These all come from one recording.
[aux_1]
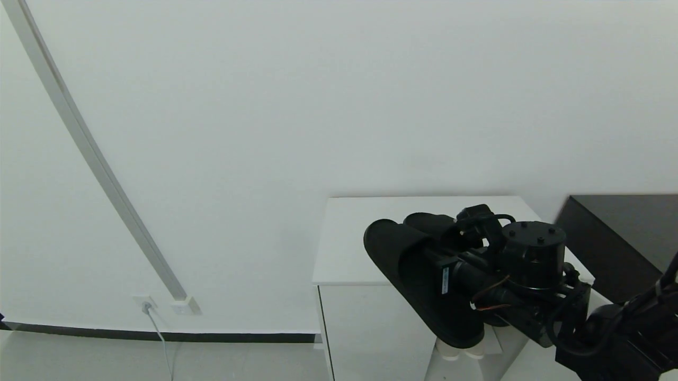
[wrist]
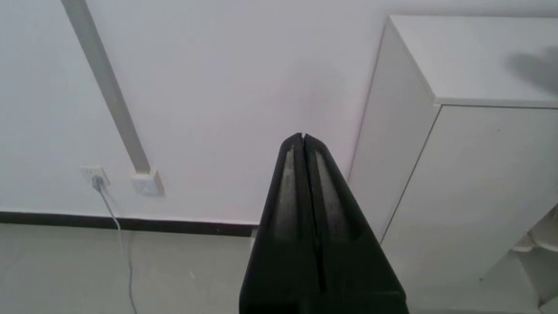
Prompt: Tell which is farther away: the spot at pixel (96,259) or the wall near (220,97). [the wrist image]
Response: the spot at pixel (96,259)

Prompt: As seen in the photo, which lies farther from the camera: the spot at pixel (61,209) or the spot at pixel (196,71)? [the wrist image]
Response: the spot at pixel (61,209)

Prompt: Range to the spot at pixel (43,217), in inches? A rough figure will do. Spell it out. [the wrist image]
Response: forty-two inches

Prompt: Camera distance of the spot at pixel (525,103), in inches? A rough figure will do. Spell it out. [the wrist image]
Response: fourteen inches

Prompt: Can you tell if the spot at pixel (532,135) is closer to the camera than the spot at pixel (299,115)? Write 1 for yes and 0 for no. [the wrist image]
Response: 1

